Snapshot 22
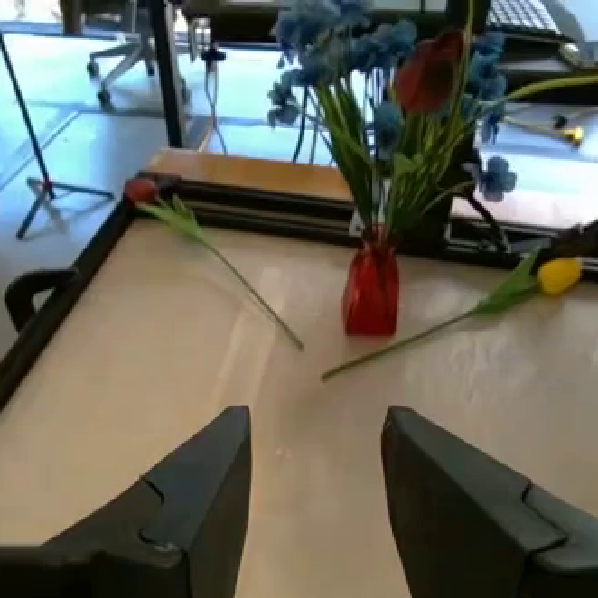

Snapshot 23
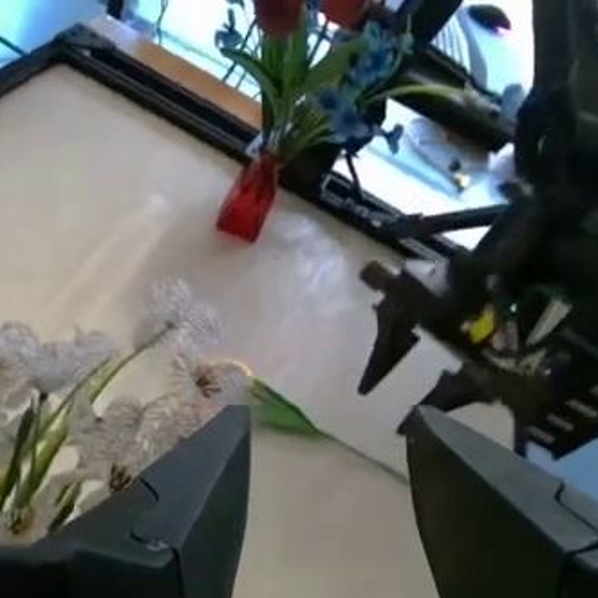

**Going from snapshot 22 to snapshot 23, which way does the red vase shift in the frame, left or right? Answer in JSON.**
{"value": "left"}

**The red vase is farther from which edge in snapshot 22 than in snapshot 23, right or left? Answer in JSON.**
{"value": "left"}

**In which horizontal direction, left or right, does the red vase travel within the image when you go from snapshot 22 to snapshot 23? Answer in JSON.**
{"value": "left"}

